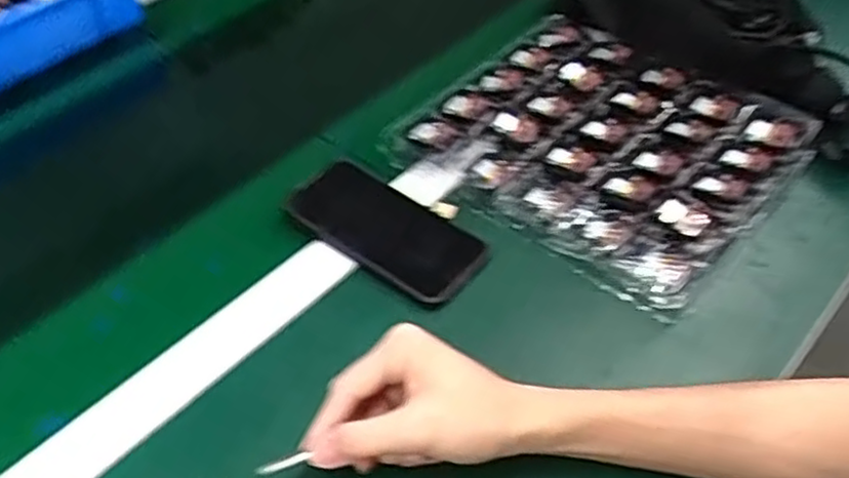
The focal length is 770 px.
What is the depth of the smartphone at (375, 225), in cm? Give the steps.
Edge pixels: (305, 184), (467, 283)
Real size parallel to the image plane ≈ 15.0 cm
Size in pixels = √((467 - 305)² + (283 - 184)²) = 190 px
Depth = focal length × real size / size in pixels = 770 × 15.0 / 190 = 60.8 cm
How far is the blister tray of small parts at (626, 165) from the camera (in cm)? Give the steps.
Edge pixels: (386, 152), (816, 121)
Real size parallel to the image plane ≈ 36.4 cm
Size in pixels = √((816 - 386)² + (152 - 121)²) = 431 px
Depth = focal length × real size / size in pixels = 770 × 36.4 / 431 = 65.0 cm
